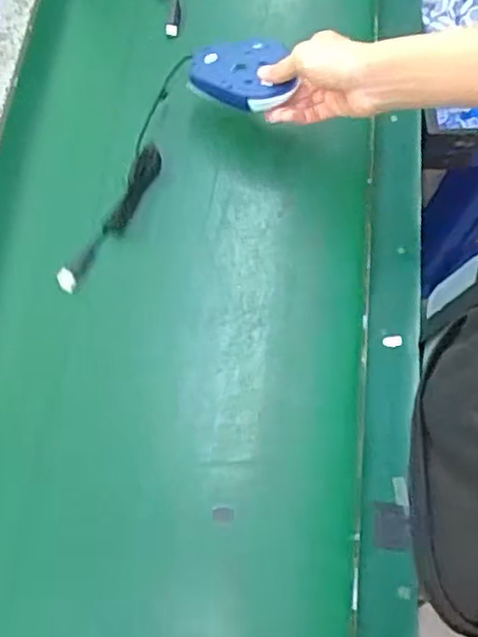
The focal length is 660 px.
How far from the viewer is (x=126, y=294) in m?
0.629

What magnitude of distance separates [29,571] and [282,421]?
24.4 cm

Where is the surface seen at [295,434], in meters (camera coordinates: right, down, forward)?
(0.050, 0.101, 0.594)

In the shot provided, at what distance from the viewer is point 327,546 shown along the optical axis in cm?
57.0

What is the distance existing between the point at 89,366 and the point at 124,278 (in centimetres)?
9.1

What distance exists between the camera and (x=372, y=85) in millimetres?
518

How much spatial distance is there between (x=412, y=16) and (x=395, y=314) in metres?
0.431

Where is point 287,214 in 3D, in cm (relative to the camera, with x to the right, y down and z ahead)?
(4.9, -10.5, 65.9)

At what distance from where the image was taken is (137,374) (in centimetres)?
60.9

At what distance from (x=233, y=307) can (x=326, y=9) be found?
423 millimetres

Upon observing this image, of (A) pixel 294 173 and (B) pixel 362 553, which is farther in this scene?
(A) pixel 294 173

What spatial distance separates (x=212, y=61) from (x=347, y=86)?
16.4cm

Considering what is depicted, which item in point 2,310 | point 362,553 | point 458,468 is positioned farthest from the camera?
point 2,310

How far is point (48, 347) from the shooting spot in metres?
0.609

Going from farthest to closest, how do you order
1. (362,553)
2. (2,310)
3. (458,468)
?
(2,310), (362,553), (458,468)

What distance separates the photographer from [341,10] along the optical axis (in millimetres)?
787

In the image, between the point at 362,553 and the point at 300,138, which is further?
the point at 300,138

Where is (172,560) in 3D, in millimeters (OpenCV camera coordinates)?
(-56, 200, 567)

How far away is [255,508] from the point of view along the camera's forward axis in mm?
576

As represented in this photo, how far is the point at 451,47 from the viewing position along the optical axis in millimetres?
468

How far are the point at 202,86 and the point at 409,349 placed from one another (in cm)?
32.1

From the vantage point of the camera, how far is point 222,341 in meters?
0.618

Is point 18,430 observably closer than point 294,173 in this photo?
Yes
